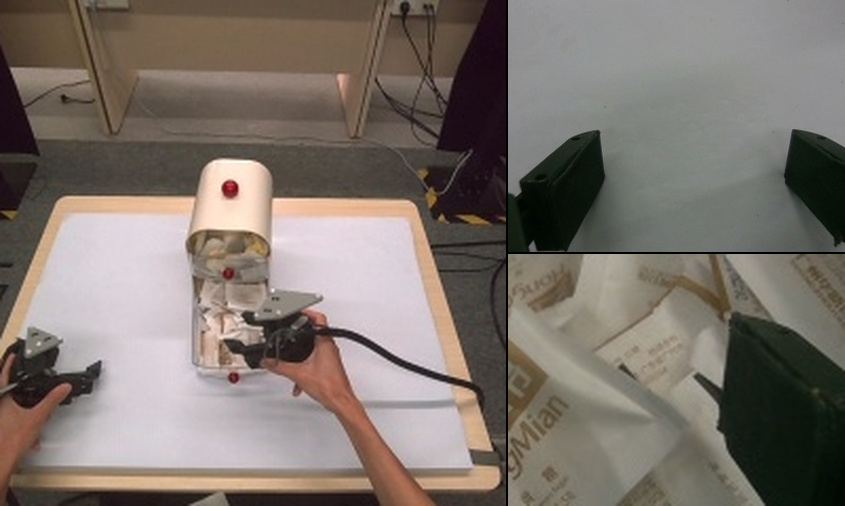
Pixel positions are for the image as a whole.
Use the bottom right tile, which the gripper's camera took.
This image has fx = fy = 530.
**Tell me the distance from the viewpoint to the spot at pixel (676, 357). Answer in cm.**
13.4 centimetres

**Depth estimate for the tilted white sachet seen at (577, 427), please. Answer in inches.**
4.4 inches

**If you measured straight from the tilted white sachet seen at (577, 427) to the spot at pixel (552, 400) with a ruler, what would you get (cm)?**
0.8 centimetres

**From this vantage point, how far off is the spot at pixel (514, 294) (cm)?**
15.4 centimetres

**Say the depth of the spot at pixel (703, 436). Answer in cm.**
12.2 centimetres

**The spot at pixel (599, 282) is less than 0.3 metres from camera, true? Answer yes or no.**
yes

